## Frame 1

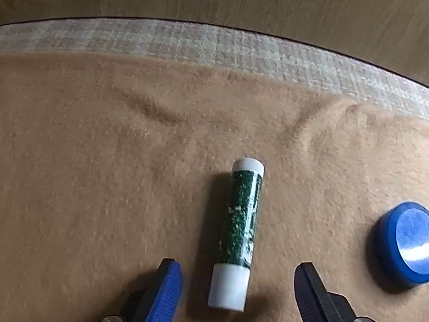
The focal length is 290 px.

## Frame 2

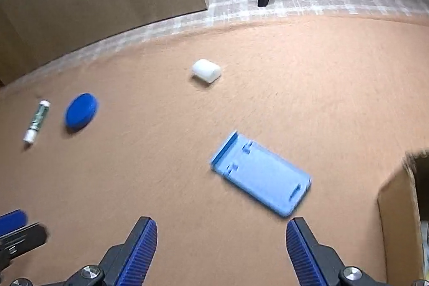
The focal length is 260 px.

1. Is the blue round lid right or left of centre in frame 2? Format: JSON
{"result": "left"}
